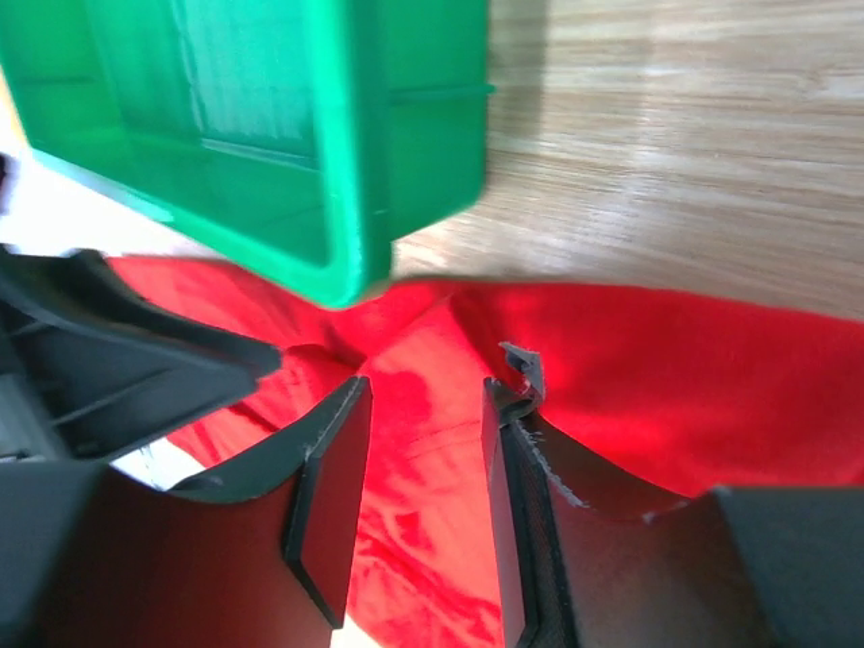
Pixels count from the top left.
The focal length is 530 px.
Q: Give the sideways direction in the photo in which the green plastic tray at (x=294, y=134) must be moved to align with the gripper.
A: Right
Q: Quick check: is the red cloth at (x=699, y=392) more than 5.1 cm away from the fingertips on the gripper, as the crow flies?
A: Yes
Q: To drag the green plastic tray at (x=294, y=134) across to the red cloth at (x=699, y=392), does it go up or down in the image?
A: Down
Q: Tell me whether the green plastic tray at (x=294, y=134) has to head closer to the camera or farther from the camera to reach the red cloth at (x=699, y=392).
A: Closer
